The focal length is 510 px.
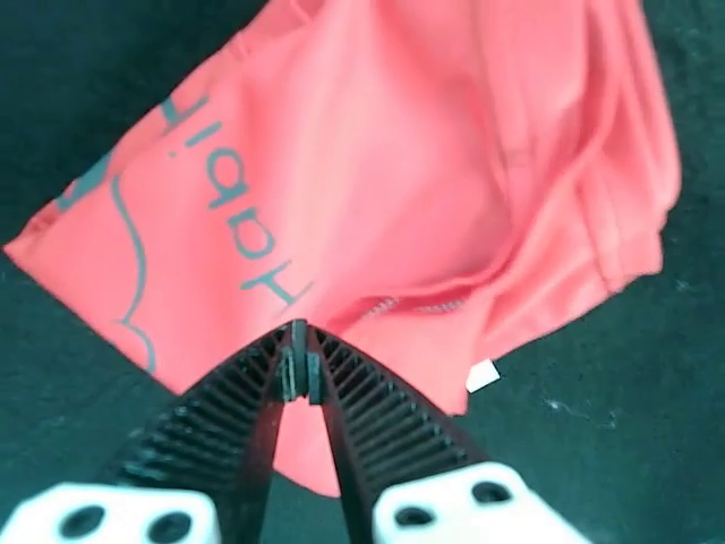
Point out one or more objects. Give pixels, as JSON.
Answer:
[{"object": "red shirt", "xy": [386, 193]}]

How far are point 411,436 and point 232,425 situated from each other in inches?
1.26

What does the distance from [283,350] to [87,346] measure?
0.435ft

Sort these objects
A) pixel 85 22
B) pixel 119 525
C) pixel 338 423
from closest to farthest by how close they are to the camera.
pixel 119 525
pixel 338 423
pixel 85 22

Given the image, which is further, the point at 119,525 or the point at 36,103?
the point at 36,103

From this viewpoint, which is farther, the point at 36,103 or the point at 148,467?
the point at 36,103

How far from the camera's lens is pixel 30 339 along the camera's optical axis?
21.1cm

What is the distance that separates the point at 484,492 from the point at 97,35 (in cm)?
17.6

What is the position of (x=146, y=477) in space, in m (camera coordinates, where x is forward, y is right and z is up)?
(0.080, -0.032, -0.033)

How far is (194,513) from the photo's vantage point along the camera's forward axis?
0.235 ft

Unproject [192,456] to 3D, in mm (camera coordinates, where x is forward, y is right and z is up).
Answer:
(86, -26, -32)

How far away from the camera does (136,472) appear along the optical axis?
0.264 ft

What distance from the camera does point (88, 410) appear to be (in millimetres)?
225

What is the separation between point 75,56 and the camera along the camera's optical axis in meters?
0.172

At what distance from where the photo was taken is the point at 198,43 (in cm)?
17.1

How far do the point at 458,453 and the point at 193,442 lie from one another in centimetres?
4.5

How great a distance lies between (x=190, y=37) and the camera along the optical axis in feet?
0.559

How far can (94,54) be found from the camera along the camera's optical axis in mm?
172
